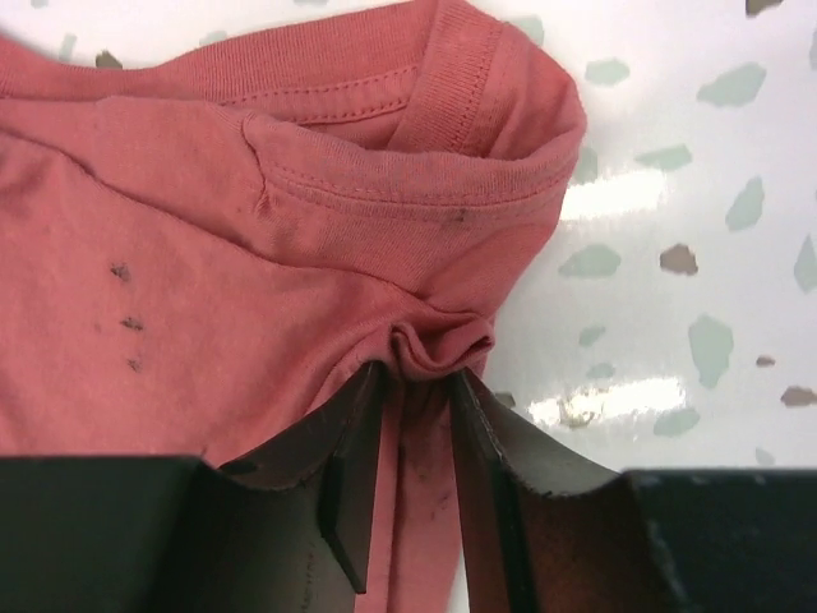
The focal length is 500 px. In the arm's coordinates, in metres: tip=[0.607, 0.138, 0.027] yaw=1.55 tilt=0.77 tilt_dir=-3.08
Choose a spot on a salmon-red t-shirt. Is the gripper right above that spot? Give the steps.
Salmon-red t-shirt: pixel (262, 213)
Going straight down, the gripper lands at: (414, 374)
Error right in the picture ~ -0.042 m
Error up in the picture ~ 0.047 m
Picture right, in the arm's axes = (cos(yaw), sin(yaw)) = (cos(1.55), sin(1.55)) = (0.021, 1.000)
Picture up, in the arm's axes = (-sin(yaw), cos(yaw)) = (-1.000, 0.021)
Move = error right * picture right + error up * picture up = -0.042 * (0.021, 1.000) + 0.047 * (-1.000, 0.021) = (-0.048, -0.041) m
Target = tip + move = (0.607, 0.138) + (-0.048, -0.041) = (0.559, 0.097) m
Distance to move = sqrt((-0.048)**2 + (-0.041)**2) = 0.063 m
Lined up (within 0.02 m)? 0.063 >= 0.02, so no
